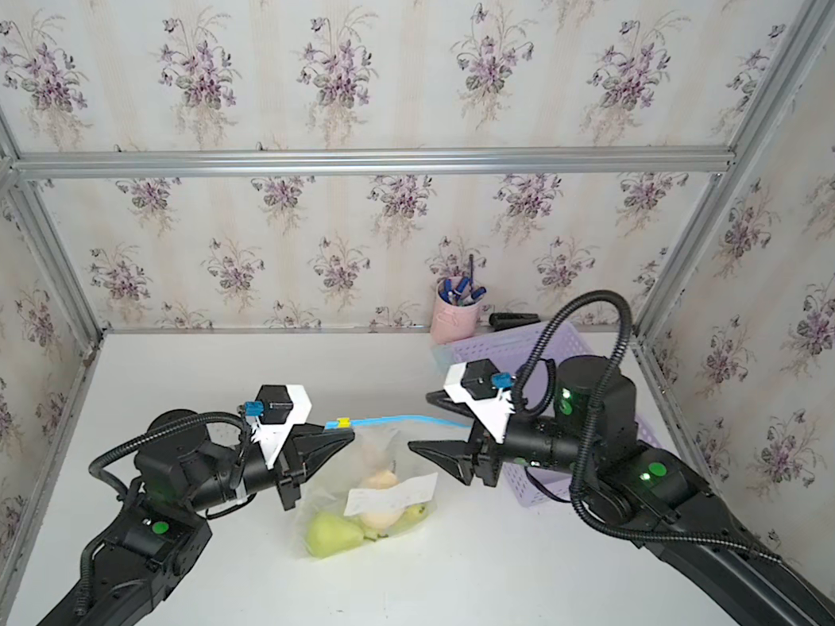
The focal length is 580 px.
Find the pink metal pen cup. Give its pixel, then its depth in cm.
(449, 322), 115.0 cm
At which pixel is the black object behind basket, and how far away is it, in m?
(498, 321), 1.249 m
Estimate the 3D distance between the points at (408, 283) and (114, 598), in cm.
85.2
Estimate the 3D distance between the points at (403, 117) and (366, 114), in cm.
6.1
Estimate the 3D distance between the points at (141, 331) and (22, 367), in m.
0.275
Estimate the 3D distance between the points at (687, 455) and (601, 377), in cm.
67.5
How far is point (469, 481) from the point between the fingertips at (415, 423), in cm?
9.4
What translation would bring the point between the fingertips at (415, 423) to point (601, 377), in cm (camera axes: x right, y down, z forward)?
15.7, -5.2, -13.9
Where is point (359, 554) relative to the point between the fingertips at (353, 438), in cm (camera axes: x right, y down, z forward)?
0.8, 18.9, 19.5
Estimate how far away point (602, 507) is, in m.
0.535
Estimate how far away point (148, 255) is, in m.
1.124
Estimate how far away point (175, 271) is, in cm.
116.6
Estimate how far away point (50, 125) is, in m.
0.926
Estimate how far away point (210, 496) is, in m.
0.605
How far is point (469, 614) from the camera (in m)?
0.864
